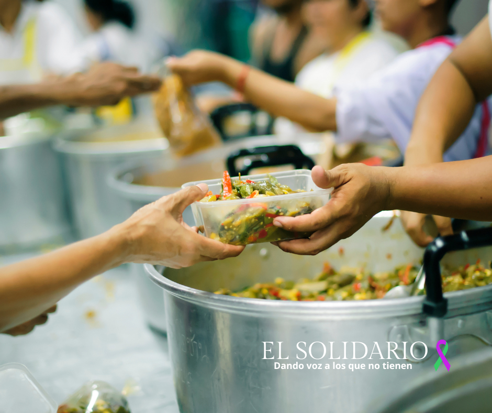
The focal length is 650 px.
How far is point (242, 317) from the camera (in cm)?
71.9
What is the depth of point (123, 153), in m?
1.359
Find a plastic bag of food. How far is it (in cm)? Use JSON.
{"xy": [182, 118], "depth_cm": 125.0}
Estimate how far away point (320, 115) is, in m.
1.183
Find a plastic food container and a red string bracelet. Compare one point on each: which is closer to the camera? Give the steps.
Plastic food container: pixel (258, 210), depth: about 73.5 cm
Red string bracelet: pixel (242, 78), depth: about 122.0 cm
Comparison: 73.5 < 122.0
Closer: plastic food container
